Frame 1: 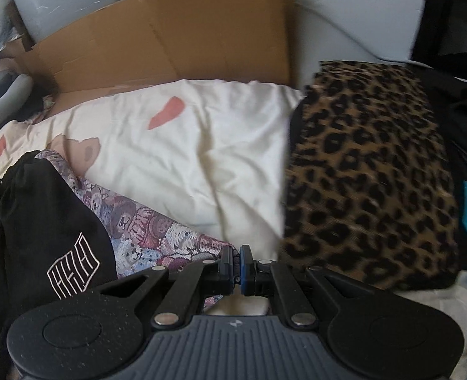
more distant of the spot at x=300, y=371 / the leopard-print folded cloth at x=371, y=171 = leopard-print folded cloth at x=371, y=171
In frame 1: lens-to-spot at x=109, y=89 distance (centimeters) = 47.7
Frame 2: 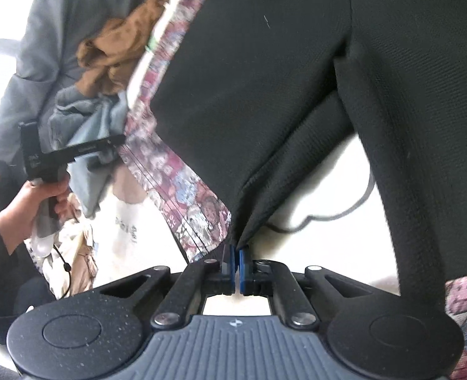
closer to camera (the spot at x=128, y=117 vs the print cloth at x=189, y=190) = print cloth at x=189, y=190
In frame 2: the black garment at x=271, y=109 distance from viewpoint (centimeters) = 15.0
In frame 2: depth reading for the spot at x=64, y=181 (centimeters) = 28.2
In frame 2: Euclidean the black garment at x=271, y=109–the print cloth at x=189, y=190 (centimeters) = 10.5
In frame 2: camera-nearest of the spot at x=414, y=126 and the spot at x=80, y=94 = spot at x=414, y=126
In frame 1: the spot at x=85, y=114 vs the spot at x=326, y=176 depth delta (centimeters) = 22.6
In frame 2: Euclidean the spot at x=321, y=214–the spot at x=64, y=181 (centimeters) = 34.6
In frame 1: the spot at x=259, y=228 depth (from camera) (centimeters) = 23.6
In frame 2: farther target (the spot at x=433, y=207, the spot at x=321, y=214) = spot at x=321, y=214
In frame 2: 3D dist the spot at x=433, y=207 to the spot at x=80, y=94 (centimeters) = 64.0
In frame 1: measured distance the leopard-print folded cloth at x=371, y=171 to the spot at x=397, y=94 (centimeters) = 14.1
